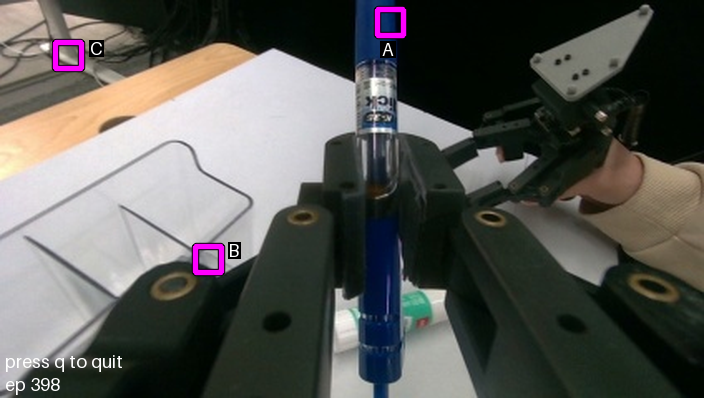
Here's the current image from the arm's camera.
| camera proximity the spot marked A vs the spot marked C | The spot marked A |
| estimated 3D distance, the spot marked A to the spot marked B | 144 mm |
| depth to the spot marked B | 185 mm |
